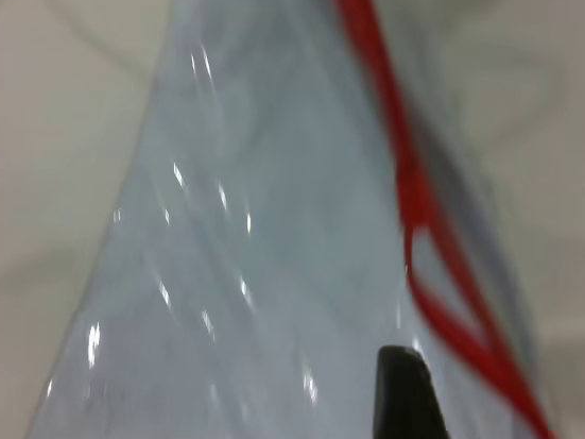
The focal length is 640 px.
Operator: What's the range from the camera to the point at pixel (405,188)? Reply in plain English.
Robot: Depth: 26.1 cm.
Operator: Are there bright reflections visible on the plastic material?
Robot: Yes, several bright reflections are visible on it.
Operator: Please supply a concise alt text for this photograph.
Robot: A blurry close-up of shiny grey plastic with a red cord on a pale surface.
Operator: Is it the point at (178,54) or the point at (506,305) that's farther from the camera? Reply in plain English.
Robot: The point at (178,54), by depth.
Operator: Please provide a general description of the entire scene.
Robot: A shiny, greyish piece of thin plastic, resembling a bag, lies on a pale surface. A red cord or ribbon with a knot and a loop runs along its right side, and a dark, rounded fingertip that appears to belong to a gripper is visible at the bottom edge. The image is somewhat blurry.
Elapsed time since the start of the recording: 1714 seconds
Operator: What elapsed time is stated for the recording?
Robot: 1714 seconds
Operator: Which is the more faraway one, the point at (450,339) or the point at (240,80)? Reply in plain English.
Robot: The point at (240,80), I'd say.
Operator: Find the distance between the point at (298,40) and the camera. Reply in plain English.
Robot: 28.9 cm, roughly.
